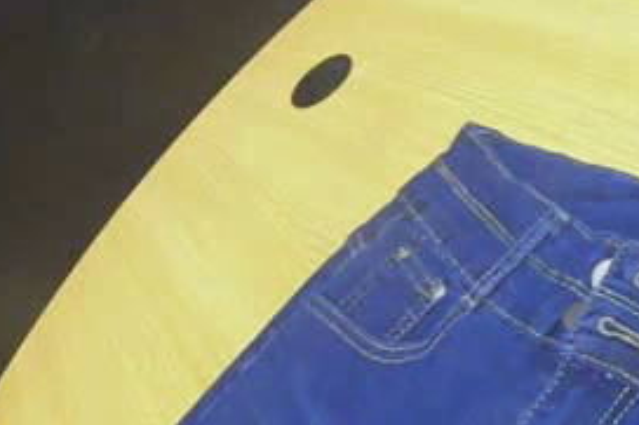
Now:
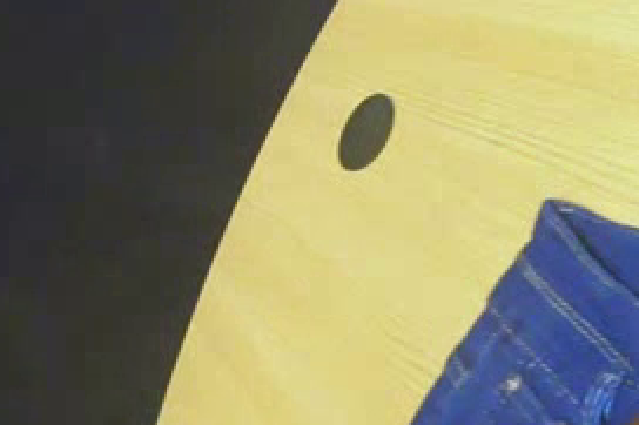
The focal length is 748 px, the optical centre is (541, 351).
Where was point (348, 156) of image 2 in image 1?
[300, 97]
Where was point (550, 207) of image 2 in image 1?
[470, 128]
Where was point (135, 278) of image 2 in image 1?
[71, 169]
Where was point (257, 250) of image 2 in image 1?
[189, 168]
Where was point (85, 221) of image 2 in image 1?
[54, 100]
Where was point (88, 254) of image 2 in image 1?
[43, 131]
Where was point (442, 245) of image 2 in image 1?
[368, 159]
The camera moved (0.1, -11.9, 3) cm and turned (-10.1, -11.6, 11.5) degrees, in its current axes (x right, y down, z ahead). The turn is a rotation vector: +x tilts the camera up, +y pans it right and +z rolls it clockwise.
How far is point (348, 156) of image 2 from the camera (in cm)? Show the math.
In image 1: (300, 97)
Lens distortion: too large to triangulate
Depth ~ 42.8 cm
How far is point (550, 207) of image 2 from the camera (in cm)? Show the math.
In image 1: (470, 128)
Lens distortion: too large to triangulate
Depth ~ 30.9 cm
